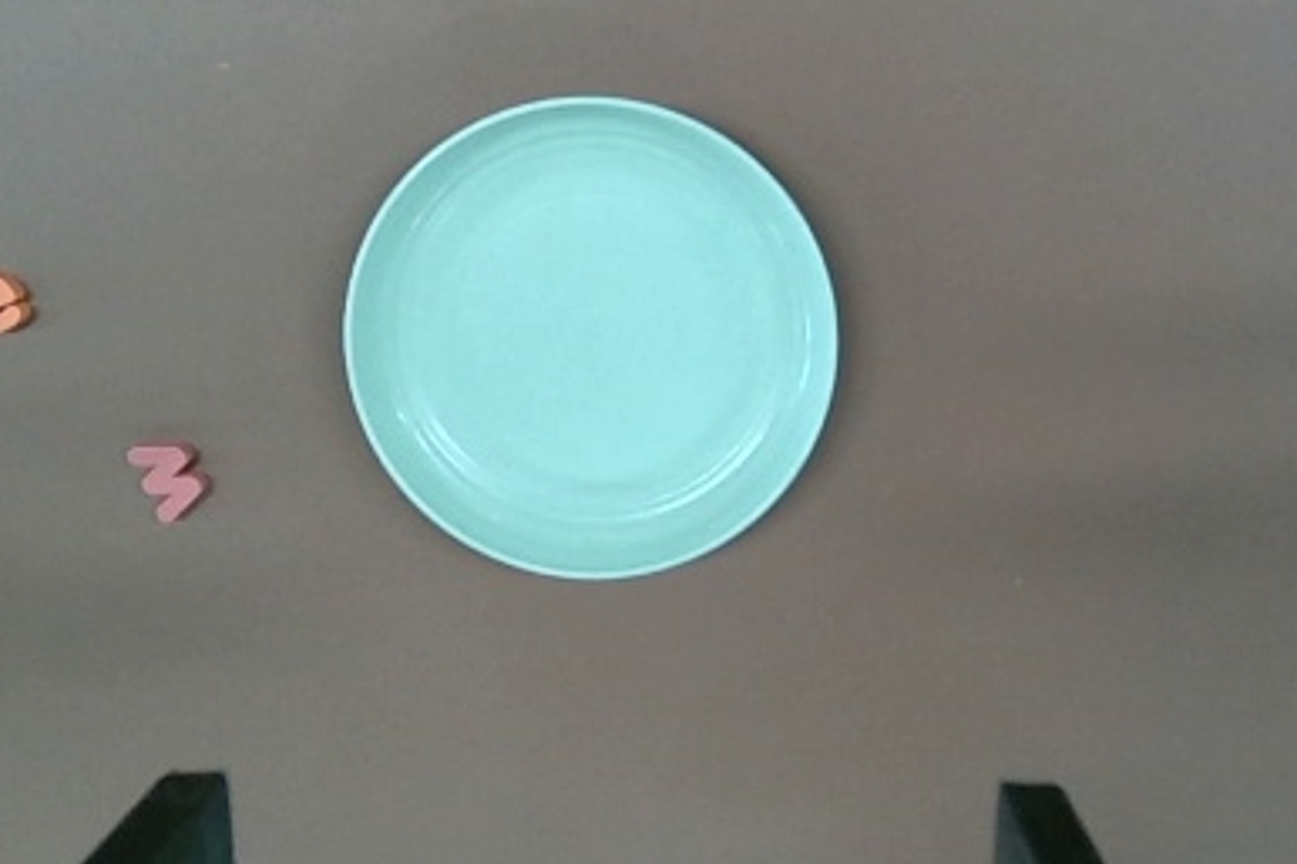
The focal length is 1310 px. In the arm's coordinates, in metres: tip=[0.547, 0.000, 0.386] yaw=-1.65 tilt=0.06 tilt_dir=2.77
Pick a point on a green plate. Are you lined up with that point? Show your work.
Green plate: pixel (593, 337)
Going straight down, the gripper lands at: (691, 318)
Error right in the image ≈ -0.042 m
Error up in the image ≈ -0.007 m
Image right, in the arm's axes = (cos(yaw), sin(yaw)) = (cos(-1.65), sin(-1.65)) = (-0.079, -0.997)
Image up, in the arm's axes = (-sin(yaw), cos(yaw)) = (0.997, -0.079)
Move = error right × image right + error up × image up = -0.042 × (-0.079, -0.997) + (-0.007) × (0.997, -0.079) = (-0.004, 0.042) m
Goal = tip + move = (0.547, 0.000) + (-0.004, 0.042) = (0.543, 0.042) m
Distance to move = √((-0.004)² + 0.042²) = 0.042 m
Lined up (within 0.02 m)? 0.042 ≥ 0.02, so no
